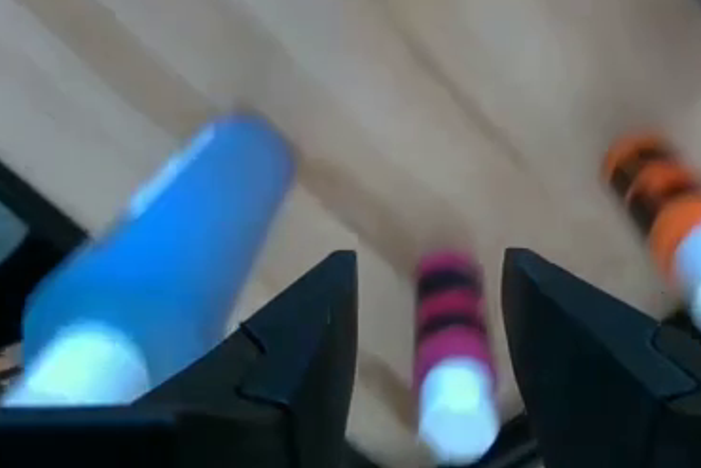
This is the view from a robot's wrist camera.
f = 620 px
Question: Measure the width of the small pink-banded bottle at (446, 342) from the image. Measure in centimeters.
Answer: 3.1 cm, roughly.

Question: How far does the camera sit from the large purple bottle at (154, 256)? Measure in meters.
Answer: The camera is 0.172 m from the large purple bottle at (154, 256).

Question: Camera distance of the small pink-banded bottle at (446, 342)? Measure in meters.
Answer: 0.238 m.

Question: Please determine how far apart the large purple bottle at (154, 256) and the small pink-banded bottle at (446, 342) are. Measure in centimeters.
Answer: Estimated: 11.8 cm.

